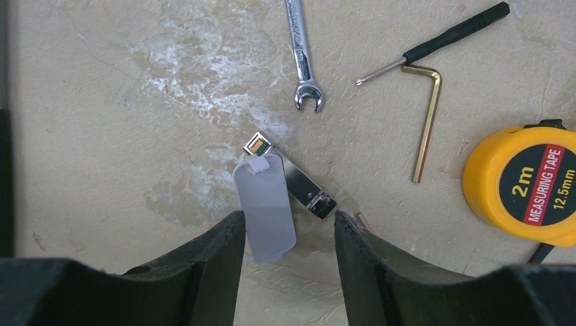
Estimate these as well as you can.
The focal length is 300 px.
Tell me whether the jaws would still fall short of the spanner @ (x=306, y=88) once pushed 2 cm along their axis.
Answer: yep
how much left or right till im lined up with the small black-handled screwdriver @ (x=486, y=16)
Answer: right: 9.8 cm
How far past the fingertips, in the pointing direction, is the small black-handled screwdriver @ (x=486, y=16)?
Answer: 7.0 cm
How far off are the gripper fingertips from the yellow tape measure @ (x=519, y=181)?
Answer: 11.3 cm
